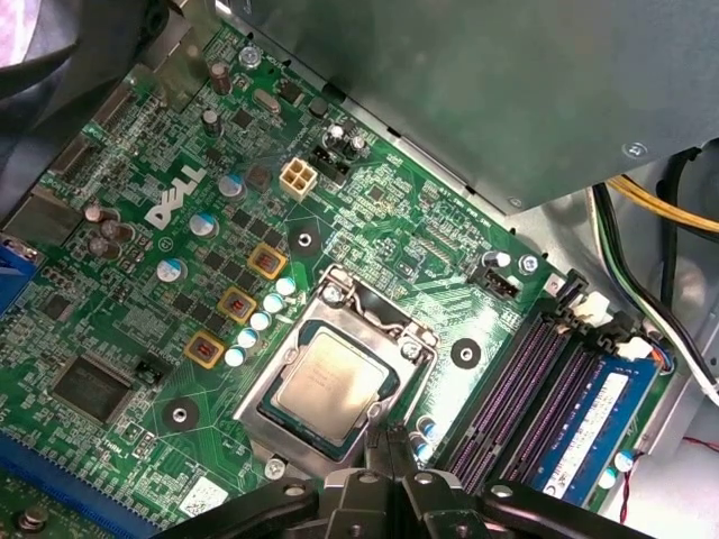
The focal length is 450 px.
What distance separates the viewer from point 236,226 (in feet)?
0.527

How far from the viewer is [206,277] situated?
0.158 metres

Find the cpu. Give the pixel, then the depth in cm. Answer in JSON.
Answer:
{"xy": [329, 382], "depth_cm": 15.7}

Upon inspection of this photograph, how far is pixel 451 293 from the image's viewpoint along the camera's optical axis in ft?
0.562

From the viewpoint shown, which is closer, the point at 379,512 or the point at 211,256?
the point at 379,512

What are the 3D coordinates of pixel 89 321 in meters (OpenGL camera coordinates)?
(-0.093, -0.016, -0.151)

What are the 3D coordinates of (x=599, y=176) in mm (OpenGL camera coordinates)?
(70, 29, -128)

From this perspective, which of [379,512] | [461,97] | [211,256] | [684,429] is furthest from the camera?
[684,429]

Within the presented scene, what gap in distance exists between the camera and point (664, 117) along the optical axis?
0.098m

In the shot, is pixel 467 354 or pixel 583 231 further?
pixel 583 231

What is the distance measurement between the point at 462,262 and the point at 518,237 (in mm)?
33

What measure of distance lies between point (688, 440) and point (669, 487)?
0.022 meters

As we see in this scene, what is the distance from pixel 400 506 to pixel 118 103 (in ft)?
0.515

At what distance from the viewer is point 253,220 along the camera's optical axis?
16.2cm

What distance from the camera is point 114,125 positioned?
0.155m

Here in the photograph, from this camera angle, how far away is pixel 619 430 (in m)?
0.146

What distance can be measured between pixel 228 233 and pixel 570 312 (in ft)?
0.421

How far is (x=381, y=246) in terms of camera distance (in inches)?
6.63
